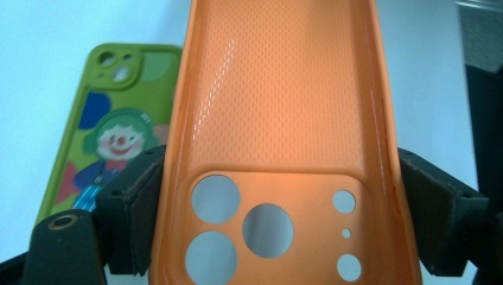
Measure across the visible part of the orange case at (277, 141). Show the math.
True span ≈ 7.1 cm
Edges: (169, 141), (394, 141)
Apparent span = 394 - 169 = 225 px
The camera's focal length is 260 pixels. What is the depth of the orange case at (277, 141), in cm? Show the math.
Depth = focal length * true span / apparent span = 260 * 7.1 / 225 = 8.2 cm
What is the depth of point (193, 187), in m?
0.082
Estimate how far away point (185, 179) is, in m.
0.082
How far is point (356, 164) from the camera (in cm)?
8.4
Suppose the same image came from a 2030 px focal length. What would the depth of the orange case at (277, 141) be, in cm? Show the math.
Depth = focal length * true span / apparent span = 2030 * 7.1 / 225 = 64.1 cm
